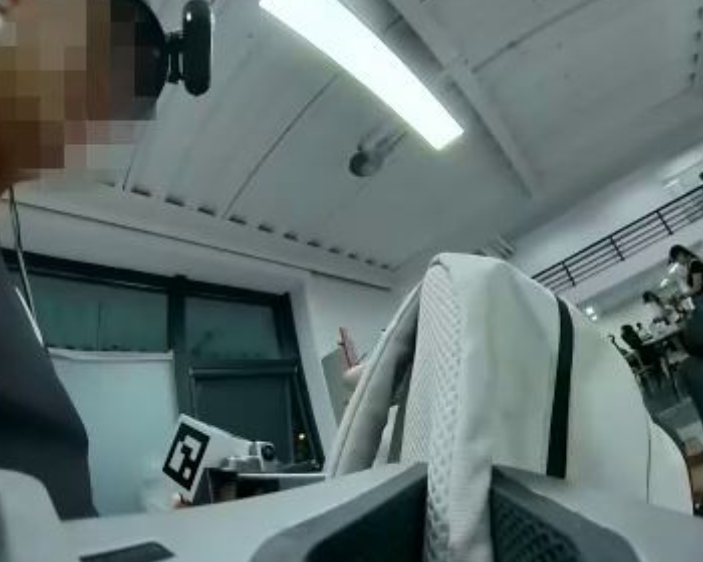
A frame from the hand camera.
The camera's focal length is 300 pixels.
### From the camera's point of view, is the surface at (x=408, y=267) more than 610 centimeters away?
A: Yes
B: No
B

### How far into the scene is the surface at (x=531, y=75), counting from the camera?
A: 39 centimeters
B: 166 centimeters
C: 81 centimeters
B

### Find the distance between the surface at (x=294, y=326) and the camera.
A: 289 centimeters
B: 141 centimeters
A

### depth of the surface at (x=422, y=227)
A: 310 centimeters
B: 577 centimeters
A

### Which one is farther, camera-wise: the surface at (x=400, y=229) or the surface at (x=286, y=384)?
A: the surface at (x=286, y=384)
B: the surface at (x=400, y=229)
B

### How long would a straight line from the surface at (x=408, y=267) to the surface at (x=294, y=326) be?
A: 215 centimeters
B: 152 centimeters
B

